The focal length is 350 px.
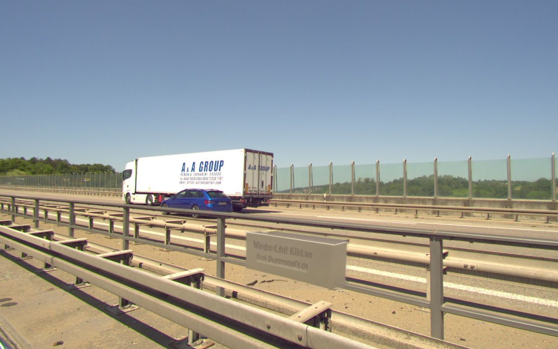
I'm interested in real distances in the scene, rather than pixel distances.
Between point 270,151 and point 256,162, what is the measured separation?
4.01 feet

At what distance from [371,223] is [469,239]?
19.6 ft

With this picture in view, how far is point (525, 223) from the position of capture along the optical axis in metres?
17.5

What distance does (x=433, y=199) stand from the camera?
2222 cm

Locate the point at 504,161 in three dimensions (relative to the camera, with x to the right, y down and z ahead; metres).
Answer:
(12.83, -0.69, 19.88)

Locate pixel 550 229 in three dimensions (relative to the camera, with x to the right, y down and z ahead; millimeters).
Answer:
(11860, 2345, 15256)

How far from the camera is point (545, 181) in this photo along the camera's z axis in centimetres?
1856

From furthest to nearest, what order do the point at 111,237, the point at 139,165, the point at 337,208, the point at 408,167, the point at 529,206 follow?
the point at 139,165 > the point at 337,208 > the point at 408,167 > the point at 529,206 > the point at 111,237

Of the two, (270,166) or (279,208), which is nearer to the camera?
(279,208)

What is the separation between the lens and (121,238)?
9122 millimetres

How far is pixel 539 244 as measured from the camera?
10124mm

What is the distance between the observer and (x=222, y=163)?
75.8 feet

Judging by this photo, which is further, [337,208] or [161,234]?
[337,208]

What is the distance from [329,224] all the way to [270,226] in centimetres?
316

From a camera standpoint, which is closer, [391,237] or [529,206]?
[391,237]

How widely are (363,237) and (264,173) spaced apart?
1027 cm

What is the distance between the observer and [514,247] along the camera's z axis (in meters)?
9.52

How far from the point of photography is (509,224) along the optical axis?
58.3ft

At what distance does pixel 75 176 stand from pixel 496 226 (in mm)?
67780

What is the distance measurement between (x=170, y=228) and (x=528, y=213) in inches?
719

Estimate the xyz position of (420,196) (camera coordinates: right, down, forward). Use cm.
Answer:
(923, 142, 2286)

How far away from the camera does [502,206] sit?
19711 millimetres

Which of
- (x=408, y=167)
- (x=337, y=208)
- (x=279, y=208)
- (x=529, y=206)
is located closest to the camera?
(x=279, y=208)
